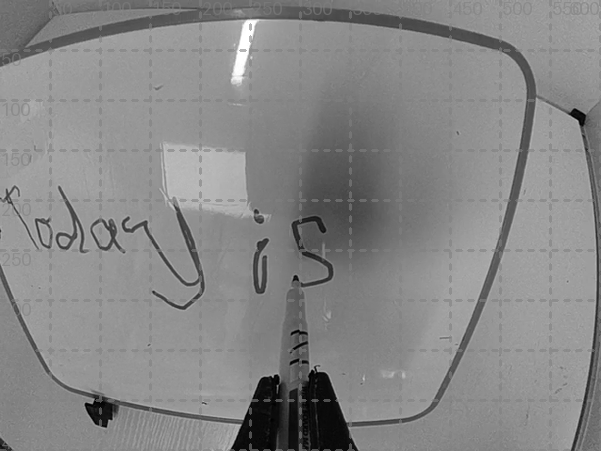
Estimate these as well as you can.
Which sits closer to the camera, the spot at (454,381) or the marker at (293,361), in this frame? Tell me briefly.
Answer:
It's the marker at (293,361).
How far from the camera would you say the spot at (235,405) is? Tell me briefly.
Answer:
Its depth is about 0.221 m.
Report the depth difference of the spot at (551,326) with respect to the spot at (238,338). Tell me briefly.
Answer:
The spot at (551,326) sits 0.077 m further back.
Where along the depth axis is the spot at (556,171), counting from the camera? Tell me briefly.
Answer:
Maybe 0.343 m.
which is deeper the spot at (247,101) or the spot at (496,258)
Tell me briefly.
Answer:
I'd go with the spot at (496,258).
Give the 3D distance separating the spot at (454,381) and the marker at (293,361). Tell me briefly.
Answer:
The distance is about 0.244 m.
